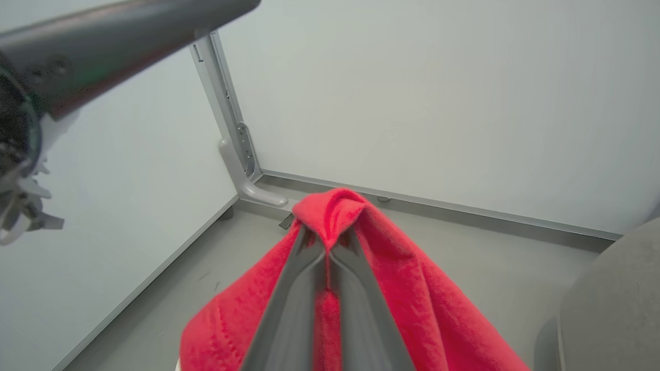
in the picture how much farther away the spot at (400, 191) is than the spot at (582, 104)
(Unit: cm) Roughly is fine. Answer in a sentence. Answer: The offset in depth of the spot at (400, 191) relative to the spot at (582, 104) is 26 centimeters.
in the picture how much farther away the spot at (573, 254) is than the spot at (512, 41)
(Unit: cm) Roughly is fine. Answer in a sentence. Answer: The offset in depth of the spot at (573, 254) relative to the spot at (512, 41) is 16 centimeters.
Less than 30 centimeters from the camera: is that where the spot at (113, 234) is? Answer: no
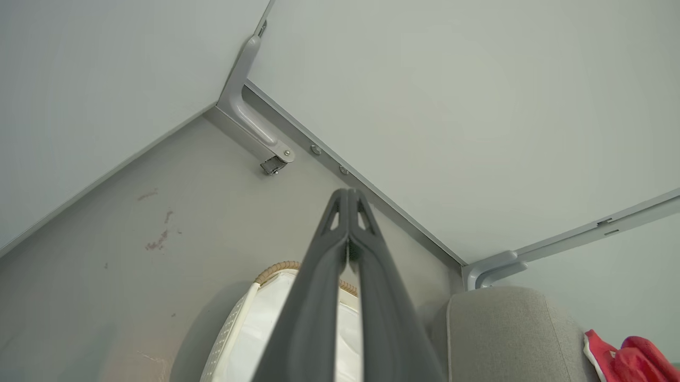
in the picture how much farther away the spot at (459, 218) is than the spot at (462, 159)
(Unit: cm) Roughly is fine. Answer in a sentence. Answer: The offset in depth of the spot at (459, 218) relative to the spot at (462, 159) is 12 centimeters.
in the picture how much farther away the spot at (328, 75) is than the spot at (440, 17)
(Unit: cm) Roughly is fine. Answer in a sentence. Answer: The offset in depth of the spot at (328, 75) relative to the spot at (440, 17) is 12 centimeters.
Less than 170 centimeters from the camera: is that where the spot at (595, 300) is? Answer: yes
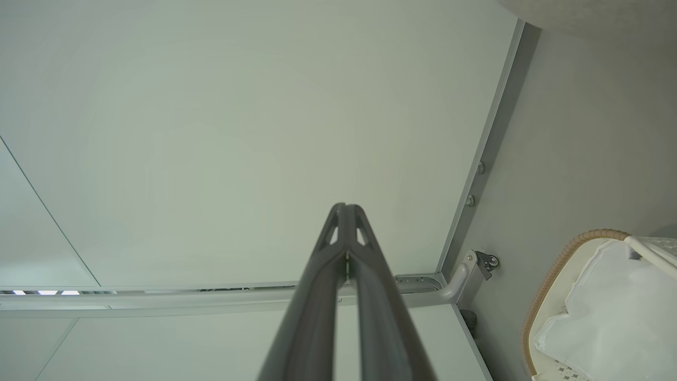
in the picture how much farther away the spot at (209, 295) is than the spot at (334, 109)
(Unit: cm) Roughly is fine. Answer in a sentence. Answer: The offset in depth of the spot at (209, 295) relative to the spot at (334, 109) is 19 centimeters.
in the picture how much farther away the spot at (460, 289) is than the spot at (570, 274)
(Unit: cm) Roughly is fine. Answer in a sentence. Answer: The offset in depth of the spot at (460, 289) relative to the spot at (570, 274) is 39 centimeters.
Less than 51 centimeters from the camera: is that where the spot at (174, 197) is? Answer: no
